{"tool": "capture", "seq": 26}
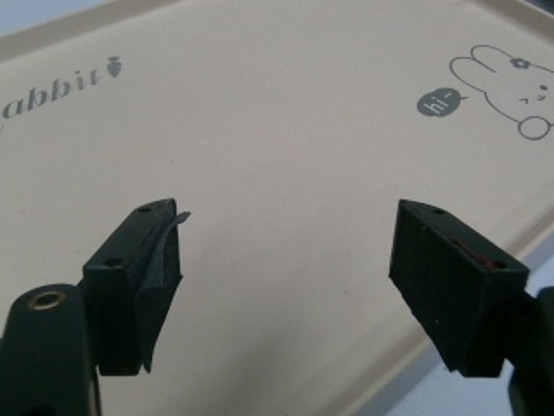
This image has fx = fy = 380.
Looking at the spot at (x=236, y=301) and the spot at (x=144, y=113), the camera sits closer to the spot at (x=236, y=301).
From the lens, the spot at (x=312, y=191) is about 21.9 centimeters away.
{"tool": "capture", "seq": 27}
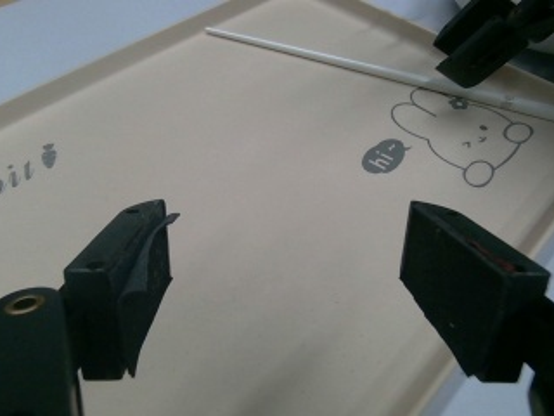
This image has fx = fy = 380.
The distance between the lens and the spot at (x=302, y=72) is 31.2 centimeters.
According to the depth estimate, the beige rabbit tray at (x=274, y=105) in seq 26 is 25.3 centimeters from the camera.
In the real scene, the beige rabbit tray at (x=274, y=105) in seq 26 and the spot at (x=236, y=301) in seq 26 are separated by 13.5 centimeters, point to point.
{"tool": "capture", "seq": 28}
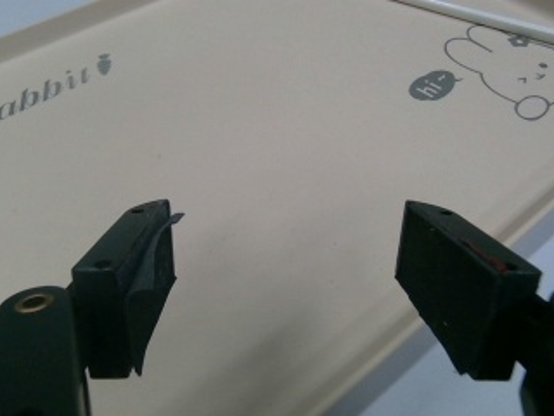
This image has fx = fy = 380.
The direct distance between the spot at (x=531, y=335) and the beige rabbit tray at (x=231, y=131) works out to 19.9 centimeters.
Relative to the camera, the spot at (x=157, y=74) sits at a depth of 26.9 centimeters.
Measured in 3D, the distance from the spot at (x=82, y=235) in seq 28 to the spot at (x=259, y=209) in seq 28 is 10.1 centimeters.
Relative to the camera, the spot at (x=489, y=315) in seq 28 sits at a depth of 7.5 centimeters.
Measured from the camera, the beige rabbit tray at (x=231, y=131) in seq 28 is 24.1 centimeters away.
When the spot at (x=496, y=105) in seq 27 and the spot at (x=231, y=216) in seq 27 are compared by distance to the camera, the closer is the spot at (x=231, y=216) in seq 27.
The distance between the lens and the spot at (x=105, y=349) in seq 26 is 6.9 centimeters.
